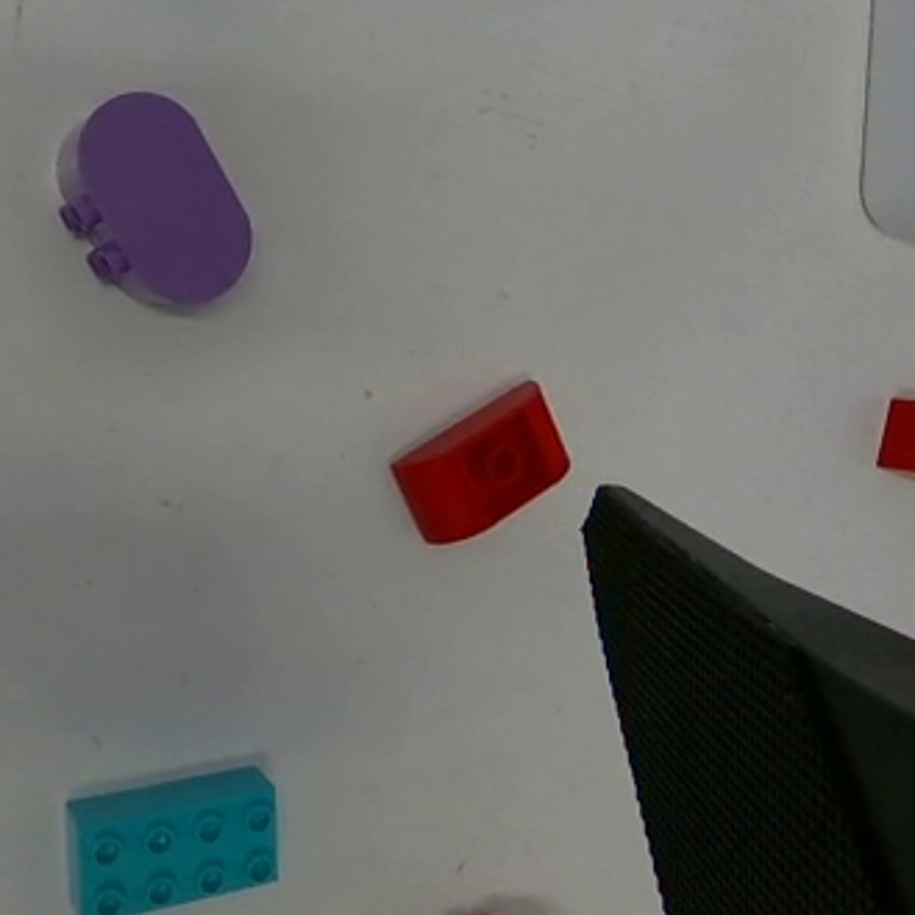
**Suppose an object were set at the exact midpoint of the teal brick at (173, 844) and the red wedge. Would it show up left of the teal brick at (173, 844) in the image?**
no

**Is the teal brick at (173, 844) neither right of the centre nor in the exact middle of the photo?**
yes

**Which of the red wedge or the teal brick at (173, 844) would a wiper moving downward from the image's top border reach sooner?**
the red wedge

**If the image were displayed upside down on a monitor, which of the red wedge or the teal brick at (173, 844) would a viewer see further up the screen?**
the teal brick

